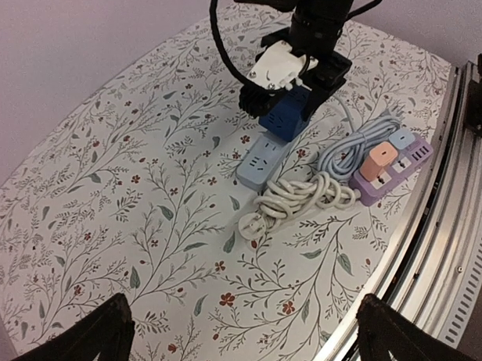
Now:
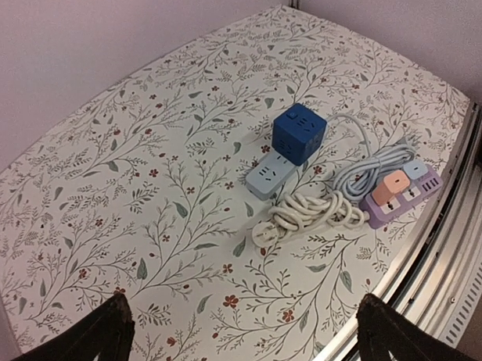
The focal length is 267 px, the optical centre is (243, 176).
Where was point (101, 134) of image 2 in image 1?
[81, 147]
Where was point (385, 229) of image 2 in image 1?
[379, 205]
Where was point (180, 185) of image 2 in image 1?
[163, 188]
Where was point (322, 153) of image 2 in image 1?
[304, 136]
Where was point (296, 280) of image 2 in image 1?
[292, 270]
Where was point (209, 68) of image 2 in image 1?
[181, 67]
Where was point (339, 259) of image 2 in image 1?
[334, 241]
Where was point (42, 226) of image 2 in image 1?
[34, 247]
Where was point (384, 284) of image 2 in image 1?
[385, 263]
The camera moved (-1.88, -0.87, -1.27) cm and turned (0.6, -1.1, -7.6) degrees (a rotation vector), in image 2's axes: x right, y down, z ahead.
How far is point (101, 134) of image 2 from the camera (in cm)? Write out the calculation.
Same point in image 1: (81, 147)
Lens distortion: too large to triangulate
Depth by eye ~ 50.9 cm
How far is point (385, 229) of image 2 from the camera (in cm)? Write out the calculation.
Same point in image 1: (379, 205)
Lens distortion: too large to triangulate
Depth by eye ~ 36.4 cm
